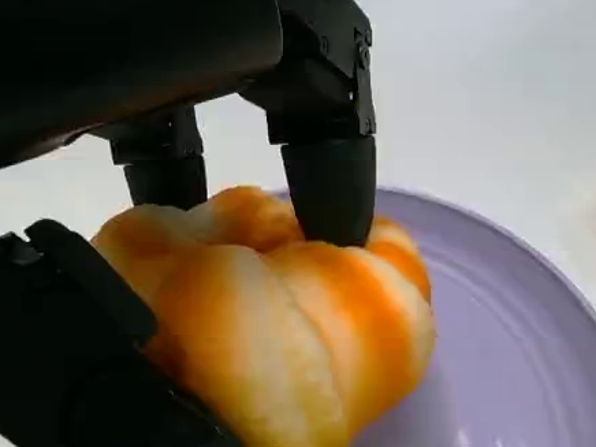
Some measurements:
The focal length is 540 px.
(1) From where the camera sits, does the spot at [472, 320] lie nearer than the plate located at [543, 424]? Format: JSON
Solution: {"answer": false}
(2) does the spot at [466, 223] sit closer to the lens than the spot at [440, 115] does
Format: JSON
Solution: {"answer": true}
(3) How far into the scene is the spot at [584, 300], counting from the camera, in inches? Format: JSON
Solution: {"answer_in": 7.6}
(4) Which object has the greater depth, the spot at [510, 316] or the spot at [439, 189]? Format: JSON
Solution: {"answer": "spot at [439, 189]"}
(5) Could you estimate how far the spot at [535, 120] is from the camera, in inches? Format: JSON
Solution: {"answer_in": 12.1}
